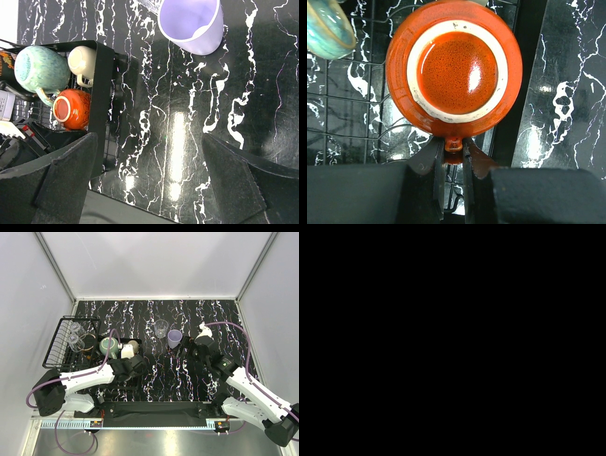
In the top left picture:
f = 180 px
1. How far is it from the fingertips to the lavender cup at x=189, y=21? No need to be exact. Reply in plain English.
Something like 22 cm.
